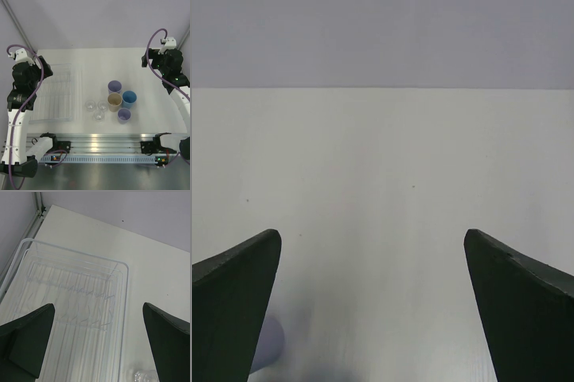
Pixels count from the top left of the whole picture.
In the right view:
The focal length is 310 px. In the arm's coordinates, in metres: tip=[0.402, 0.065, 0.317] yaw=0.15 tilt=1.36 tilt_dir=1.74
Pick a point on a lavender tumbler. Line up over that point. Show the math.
Lavender tumbler: pixel (268, 346)
Where the gripper would land: (398, 314)
Gap right in the picture ≈ -0.154 m
Gap up in the picture ≈ -0.039 m
Picture right, in the arm's axes = (cos(yaw), sin(yaw)) = (cos(0.15), sin(0.15)) = (0.989, 0.149)
Picture up, in the arm's axes = (-sin(yaw), cos(yaw)) = (-0.149, 0.989)
Move = gap right * picture right + gap up * picture up = -0.154 * (0.989, 0.149) + (-0.039) * (-0.149, 0.989) = (-0.146, -0.062) m
Target = tip + move = (0.402, 0.065) + (-0.146, -0.062) = (0.256, 0.003) m
Length of the move = sqrt((-0.146)^2 + (-0.062)^2) = 0.159 m
Lined up to begin with (within 0.02 m)? 0.159 >= 0.02, so no
